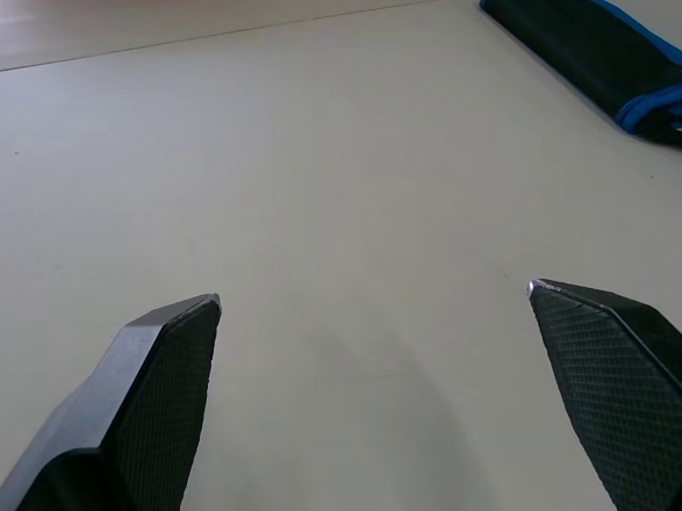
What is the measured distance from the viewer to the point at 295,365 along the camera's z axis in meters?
0.15

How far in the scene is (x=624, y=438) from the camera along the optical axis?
0.228 ft

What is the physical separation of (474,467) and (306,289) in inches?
3.14

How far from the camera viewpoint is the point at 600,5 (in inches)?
12.85

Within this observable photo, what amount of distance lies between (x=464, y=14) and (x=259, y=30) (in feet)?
0.52

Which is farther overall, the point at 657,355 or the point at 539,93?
the point at 539,93

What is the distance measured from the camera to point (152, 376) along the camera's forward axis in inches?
2.55

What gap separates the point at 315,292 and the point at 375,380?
39 mm

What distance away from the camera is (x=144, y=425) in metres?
0.06

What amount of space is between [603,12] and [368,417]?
334 mm

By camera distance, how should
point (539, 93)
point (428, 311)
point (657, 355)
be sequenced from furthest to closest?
point (539, 93), point (428, 311), point (657, 355)

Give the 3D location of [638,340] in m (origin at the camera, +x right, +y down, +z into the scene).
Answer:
(0.044, 0.013, 0.067)

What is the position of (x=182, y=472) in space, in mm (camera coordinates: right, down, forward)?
(-27, 37, 77)

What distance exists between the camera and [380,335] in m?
0.16

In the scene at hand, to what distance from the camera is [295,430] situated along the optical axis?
0.13 meters

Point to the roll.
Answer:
(612, 54)

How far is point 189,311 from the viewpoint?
0.08 m

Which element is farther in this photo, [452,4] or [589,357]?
[452,4]
